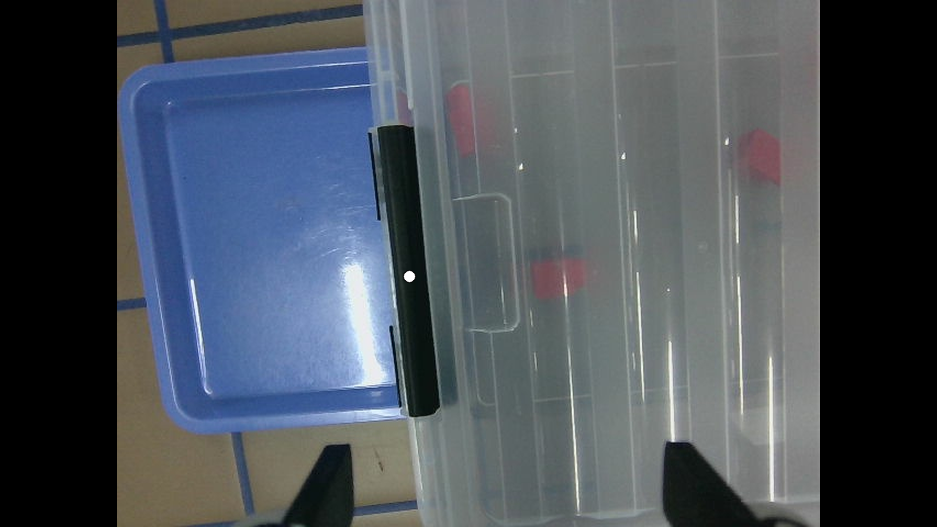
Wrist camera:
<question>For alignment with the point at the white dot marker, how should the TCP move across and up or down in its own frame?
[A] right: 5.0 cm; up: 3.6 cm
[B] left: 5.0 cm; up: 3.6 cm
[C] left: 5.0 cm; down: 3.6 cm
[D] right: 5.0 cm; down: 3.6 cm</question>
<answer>[B] left: 5.0 cm; up: 3.6 cm</answer>
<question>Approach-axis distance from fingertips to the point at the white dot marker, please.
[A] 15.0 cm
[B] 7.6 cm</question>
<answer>[A] 15.0 cm</answer>
